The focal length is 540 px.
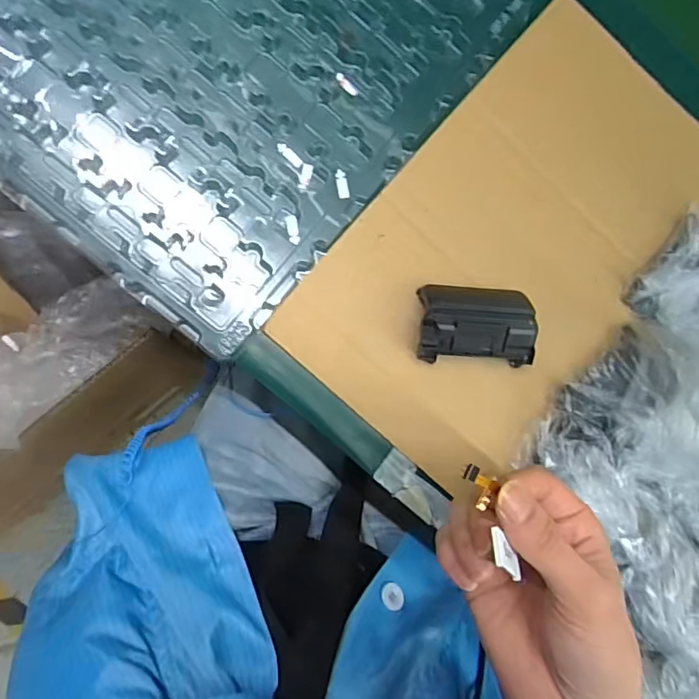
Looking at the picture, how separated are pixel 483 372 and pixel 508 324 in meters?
0.045

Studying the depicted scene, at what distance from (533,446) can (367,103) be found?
237 millimetres

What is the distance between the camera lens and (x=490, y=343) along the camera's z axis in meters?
0.323

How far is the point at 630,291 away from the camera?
351 millimetres

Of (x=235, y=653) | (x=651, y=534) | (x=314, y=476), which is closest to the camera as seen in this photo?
(x=651, y=534)

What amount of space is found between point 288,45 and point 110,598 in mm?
403

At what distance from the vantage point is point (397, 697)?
0.392 metres

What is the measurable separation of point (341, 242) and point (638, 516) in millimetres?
241

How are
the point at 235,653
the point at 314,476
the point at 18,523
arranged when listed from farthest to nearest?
the point at 18,523
the point at 314,476
the point at 235,653

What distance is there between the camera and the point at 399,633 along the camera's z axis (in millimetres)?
410

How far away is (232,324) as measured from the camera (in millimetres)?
309

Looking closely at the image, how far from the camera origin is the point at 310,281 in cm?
32.5

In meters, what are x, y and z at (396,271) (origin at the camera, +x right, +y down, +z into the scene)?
(0.030, -0.049, 0.337)

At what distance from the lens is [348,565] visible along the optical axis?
1.421ft

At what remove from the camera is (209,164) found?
320 millimetres

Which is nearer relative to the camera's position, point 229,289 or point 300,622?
point 229,289

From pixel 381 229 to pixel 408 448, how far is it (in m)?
0.140

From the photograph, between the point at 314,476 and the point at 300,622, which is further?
the point at 314,476

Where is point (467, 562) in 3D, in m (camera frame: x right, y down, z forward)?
(0.056, 0.101, 0.255)

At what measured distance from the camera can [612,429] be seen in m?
0.328

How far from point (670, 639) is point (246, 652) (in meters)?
0.269

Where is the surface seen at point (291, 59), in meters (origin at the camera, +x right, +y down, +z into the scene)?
(-0.035, -0.176, 0.326)

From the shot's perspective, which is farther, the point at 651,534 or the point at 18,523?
the point at 18,523
